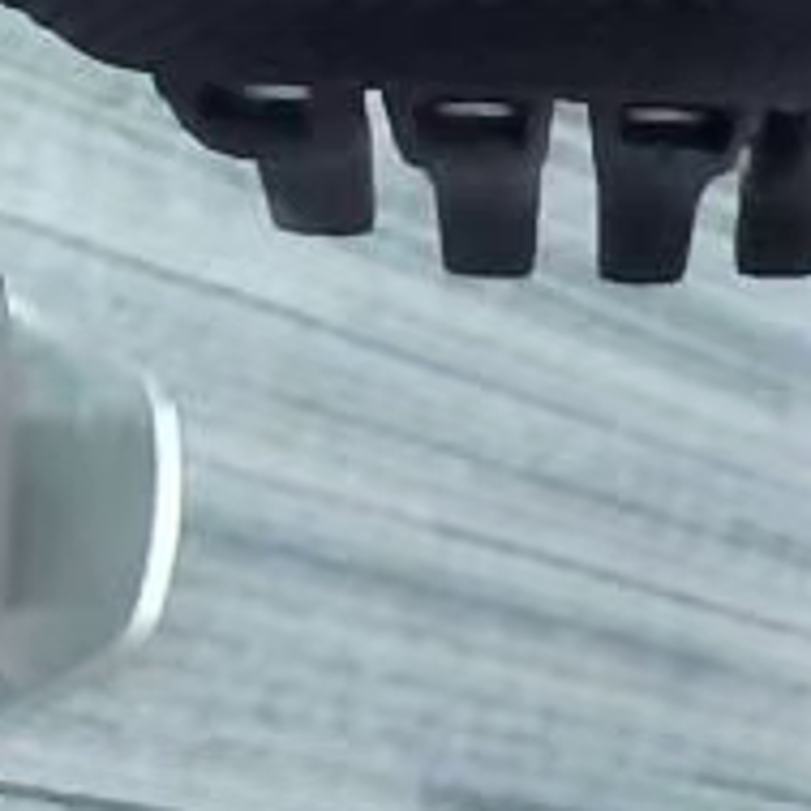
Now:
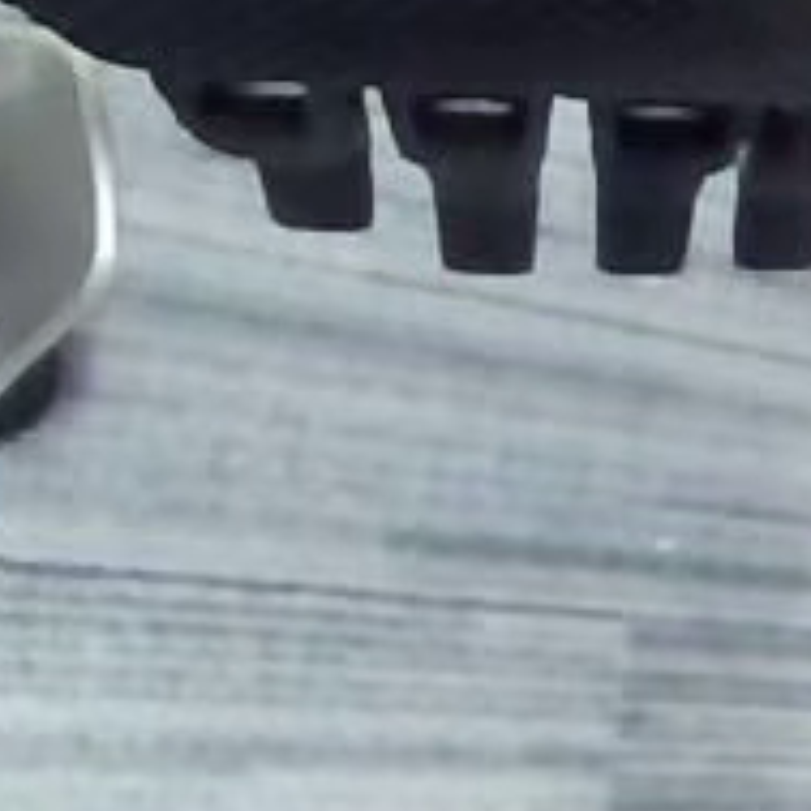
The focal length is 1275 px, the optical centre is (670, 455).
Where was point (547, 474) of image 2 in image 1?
[588, 740]
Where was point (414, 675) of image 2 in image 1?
out of view
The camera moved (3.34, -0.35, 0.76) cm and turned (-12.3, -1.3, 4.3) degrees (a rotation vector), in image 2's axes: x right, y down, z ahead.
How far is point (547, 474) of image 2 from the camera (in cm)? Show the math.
Same point in image 1: (588, 740)
Lens distortion: small
Corrected for the turn = (588, 740) rotated by (12.3, 1.3, -4.3) degrees = (630, 466)
Parallax in x = 630 - 547 = 83 px
Pixels from centre = 630 - 670 = -40 px
Depth = (focal length * move right - pixels from centre * move ahead) / parallax = (1275 * 3.34 - (-40) * 0.76) / 83 = (4258.5 - (-30.4)) / 83 = 4288.9 / 83 = 51.7 cm
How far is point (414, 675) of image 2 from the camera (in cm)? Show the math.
Same point in image 1: out of view, so can't triangulate
Estimated depth ≈ 48.0 cm
